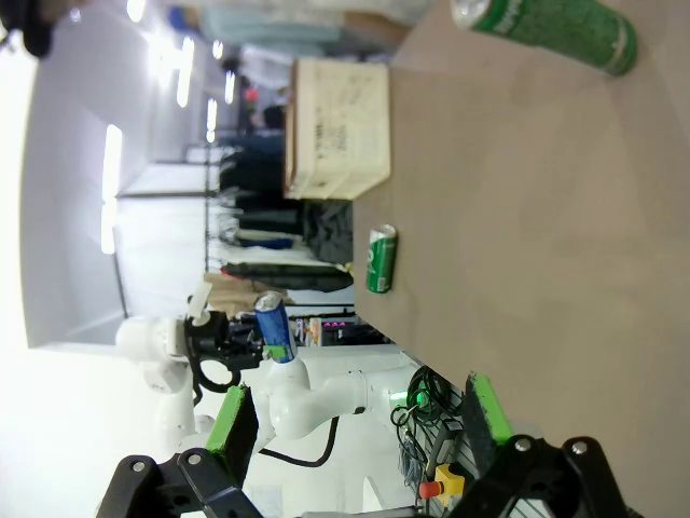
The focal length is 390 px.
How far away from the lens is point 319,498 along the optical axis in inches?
78.78

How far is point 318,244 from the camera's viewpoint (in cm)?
204.8

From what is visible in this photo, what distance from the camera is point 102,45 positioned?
7.156 ft

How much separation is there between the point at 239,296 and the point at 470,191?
69.77 inches

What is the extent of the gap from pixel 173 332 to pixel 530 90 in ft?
2.17

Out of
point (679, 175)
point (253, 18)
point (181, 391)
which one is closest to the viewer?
point (679, 175)

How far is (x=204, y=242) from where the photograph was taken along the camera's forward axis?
90.28 inches

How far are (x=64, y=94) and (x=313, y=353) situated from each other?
229.9cm

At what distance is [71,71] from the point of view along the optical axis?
191.0 centimetres

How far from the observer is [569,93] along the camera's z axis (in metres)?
0.28

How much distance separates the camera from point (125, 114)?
2580 millimetres

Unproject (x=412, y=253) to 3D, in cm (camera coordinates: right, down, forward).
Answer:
(12.0, -2.8, 69.5)

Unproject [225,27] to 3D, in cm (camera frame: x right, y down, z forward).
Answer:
(-56.4, -113.6, 154.4)

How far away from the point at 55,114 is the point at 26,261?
3.128 feet

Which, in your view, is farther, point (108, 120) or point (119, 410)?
point (108, 120)

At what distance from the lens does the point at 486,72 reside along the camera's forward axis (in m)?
0.41

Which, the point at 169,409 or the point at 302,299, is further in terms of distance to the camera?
the point at 302,299

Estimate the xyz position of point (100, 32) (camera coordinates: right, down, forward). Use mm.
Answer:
(-1828, -1759, 2137)

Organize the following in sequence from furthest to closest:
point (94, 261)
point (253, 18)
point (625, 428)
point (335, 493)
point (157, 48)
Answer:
point (157, 48) > point (94, 261) > point (335, 493) > point (253, 18) > point (625, 428)

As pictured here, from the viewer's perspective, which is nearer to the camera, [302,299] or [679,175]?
[679,175]

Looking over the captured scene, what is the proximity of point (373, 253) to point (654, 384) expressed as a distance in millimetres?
618

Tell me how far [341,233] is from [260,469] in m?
1.35

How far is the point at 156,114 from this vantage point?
2.89 meters
